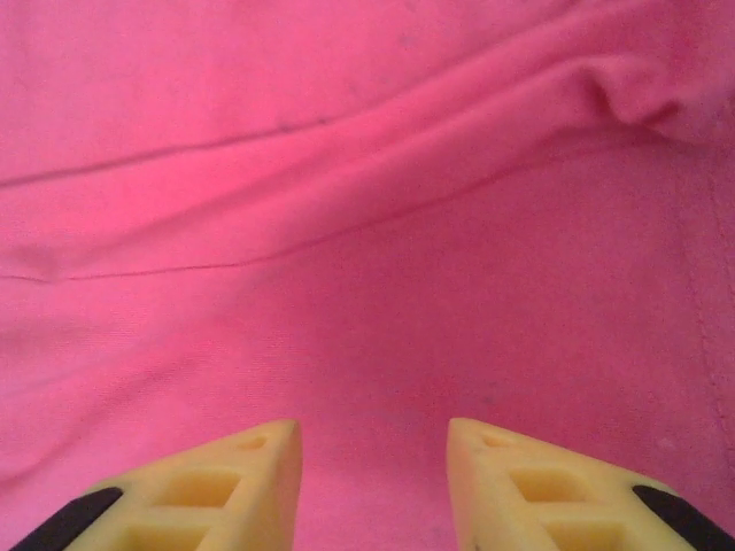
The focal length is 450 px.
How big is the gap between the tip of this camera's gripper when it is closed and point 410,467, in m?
0.030

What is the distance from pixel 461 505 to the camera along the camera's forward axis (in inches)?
3.27

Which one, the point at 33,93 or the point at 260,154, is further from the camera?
the point at 33,93

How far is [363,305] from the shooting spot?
12.0cm

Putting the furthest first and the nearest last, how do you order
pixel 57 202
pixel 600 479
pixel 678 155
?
pixel 57 202 → pixel 678 155 → pixel 600 479

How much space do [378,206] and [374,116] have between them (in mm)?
24

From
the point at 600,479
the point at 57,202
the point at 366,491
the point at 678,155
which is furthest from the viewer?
the point at 57,202

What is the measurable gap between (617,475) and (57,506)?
171mm

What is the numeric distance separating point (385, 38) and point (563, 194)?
0.061 m

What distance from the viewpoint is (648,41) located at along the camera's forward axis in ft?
0.333

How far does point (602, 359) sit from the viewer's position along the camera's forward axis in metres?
0.104

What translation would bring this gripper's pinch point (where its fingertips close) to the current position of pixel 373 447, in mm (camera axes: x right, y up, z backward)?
(0, -12, -26)

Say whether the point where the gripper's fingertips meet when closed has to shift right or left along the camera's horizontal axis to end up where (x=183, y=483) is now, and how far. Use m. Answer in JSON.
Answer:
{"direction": "left", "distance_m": 0.030}

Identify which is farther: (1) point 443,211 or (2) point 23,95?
(2) point 23,95

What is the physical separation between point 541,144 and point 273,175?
0.234 feet

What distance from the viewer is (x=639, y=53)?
0.102 m

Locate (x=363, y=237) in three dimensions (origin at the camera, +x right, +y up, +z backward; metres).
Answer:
(-0.002, 0.009, -0.120)

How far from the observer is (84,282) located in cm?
14.5

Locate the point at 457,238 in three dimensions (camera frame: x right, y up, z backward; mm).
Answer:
(22, 8, -113)

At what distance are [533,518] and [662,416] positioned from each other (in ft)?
0.208

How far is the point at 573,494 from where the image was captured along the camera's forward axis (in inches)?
2.72

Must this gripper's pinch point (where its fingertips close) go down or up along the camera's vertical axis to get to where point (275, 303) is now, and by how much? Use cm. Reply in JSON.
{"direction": "up", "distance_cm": 2.6}

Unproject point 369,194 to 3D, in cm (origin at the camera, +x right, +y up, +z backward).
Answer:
(-0.1, 2.1, -11.9)

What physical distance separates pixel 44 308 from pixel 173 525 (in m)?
0.127

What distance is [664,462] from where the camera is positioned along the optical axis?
10.1 centimetres

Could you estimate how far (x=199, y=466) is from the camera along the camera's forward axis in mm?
71

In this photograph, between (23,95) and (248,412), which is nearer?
(248,412)
